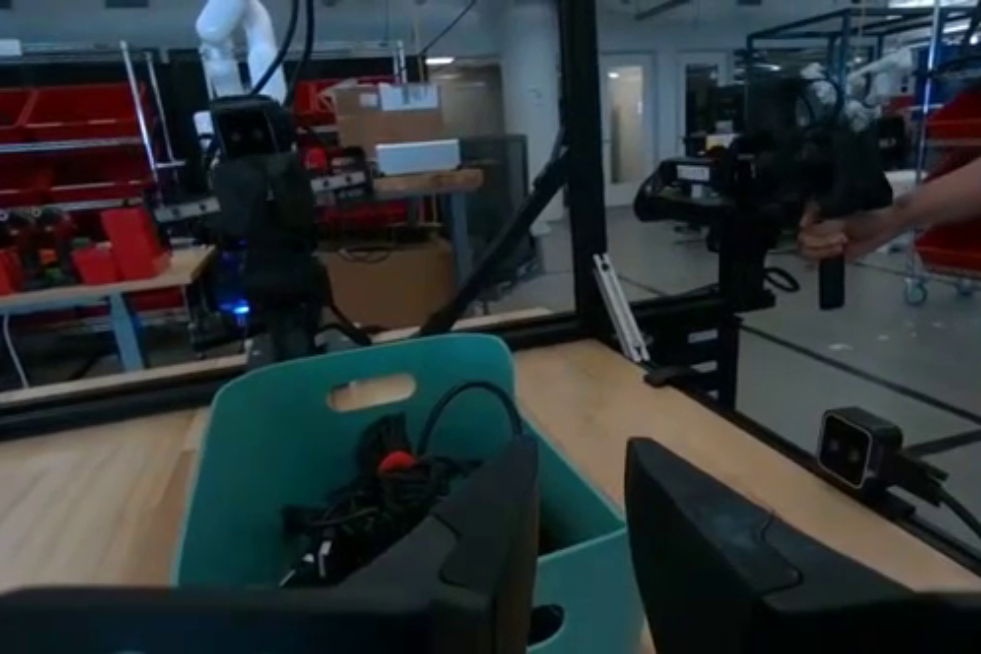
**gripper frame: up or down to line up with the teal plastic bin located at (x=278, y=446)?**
down

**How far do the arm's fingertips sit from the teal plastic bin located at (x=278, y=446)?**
~14.4 inches

